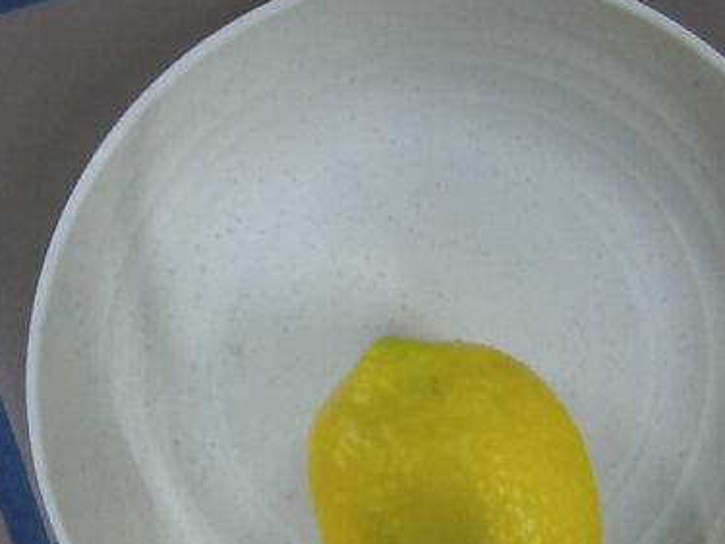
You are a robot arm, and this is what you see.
- direct distance the surface at (86, 376)–the surface at (579, 99): 14.0 centimetres
- camera-to-surface at (86, 376) distance: 21.9 centimetres
- estimated 3D distance, the surface at (393, 268) to the surface at (691, 210): 7.6 centimetres
- the surface at (563, 78) ↔ the surface at (586, 124) distance: 1.3 centimetres
